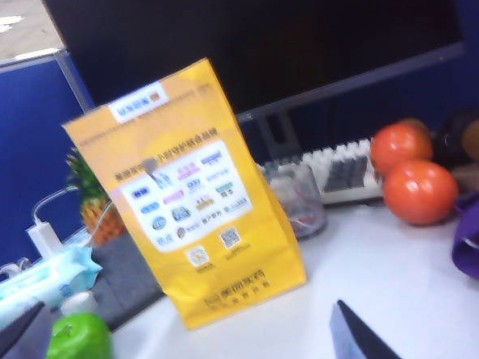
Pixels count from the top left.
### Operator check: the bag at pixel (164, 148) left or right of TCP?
The bag at pixel (164, 148) lies to the gripper's left.

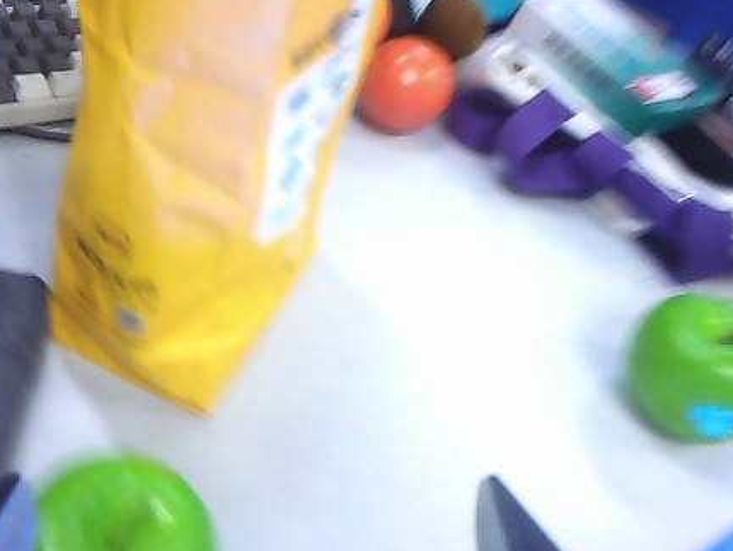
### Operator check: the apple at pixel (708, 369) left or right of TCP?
The apple at pixel (708, 369) lies to the gripper's right.

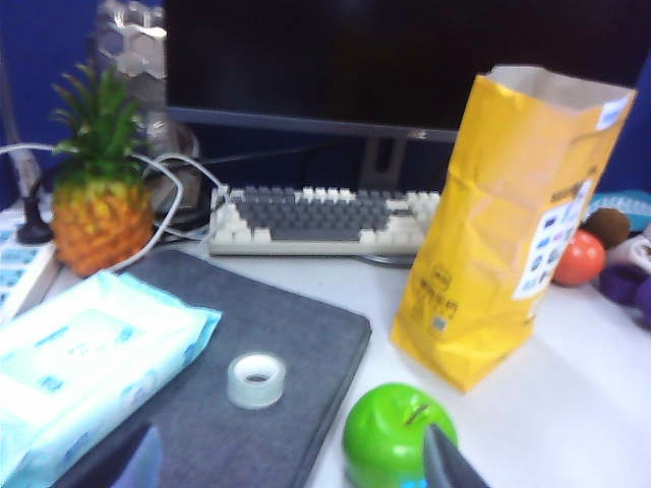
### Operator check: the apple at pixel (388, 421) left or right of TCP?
The apple at pixel (388, 421) lies to the gripper's right.

